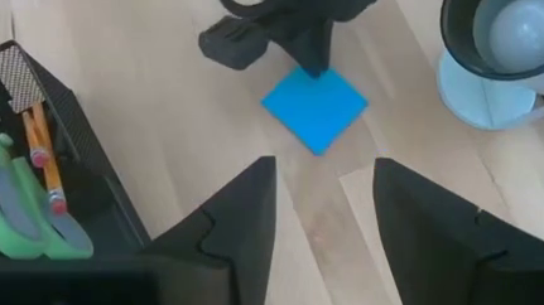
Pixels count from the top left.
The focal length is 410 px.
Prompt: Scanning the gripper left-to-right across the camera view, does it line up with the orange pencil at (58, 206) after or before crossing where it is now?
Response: before

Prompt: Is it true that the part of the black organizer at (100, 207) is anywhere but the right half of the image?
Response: yes

